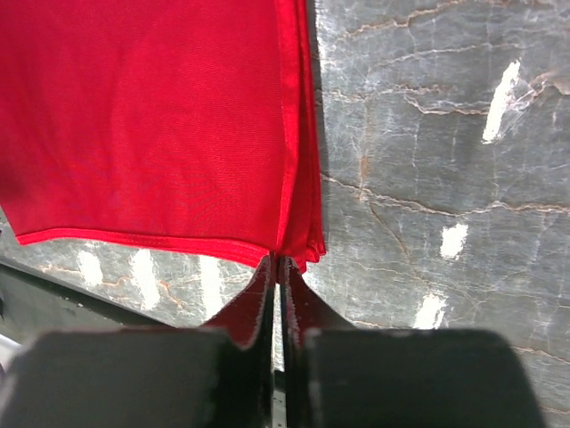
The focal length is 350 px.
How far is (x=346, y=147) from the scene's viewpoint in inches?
5.62

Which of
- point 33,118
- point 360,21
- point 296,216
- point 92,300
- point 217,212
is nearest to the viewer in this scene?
point 360,21

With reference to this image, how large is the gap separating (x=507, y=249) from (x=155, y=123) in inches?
6.66

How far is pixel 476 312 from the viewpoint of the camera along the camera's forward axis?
15.3 cm

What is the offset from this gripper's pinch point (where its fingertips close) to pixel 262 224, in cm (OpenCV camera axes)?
(-0.9, -1.6, 2.7)

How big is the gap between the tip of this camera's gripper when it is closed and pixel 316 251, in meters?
0.025

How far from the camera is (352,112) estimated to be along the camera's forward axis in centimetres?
13.6

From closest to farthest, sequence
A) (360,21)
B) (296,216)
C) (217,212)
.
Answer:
(360,21), (296,216), (217,212)

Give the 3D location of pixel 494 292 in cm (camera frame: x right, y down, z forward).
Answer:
(8.9, 3.3, 14.5)

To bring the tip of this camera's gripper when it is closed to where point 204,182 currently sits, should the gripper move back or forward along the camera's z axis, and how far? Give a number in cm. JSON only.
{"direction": "forward", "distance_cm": 3.1}

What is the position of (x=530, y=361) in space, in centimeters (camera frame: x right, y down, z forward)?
(10.9, 6.5, 15.3)

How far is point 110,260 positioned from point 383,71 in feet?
0.732

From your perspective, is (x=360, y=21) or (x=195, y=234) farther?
(x=195, y=234)

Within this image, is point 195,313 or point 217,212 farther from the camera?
point 195,313

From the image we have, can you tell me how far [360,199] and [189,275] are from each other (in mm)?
127

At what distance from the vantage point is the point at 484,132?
120 millimetres

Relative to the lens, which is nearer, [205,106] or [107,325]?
[205,106]

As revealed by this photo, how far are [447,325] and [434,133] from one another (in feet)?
0.298

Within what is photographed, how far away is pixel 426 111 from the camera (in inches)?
4.91

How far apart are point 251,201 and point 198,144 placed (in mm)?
39

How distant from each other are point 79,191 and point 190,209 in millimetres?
90

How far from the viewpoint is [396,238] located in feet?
0.499

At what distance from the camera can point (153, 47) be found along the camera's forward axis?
15.8 cm

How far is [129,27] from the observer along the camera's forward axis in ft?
0.517

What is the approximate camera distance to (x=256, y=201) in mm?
171

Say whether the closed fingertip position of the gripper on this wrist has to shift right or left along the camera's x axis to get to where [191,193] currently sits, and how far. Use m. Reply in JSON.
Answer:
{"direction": "left", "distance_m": 0.048}

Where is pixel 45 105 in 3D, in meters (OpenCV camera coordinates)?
(-0.141, -0.065, 0.204)
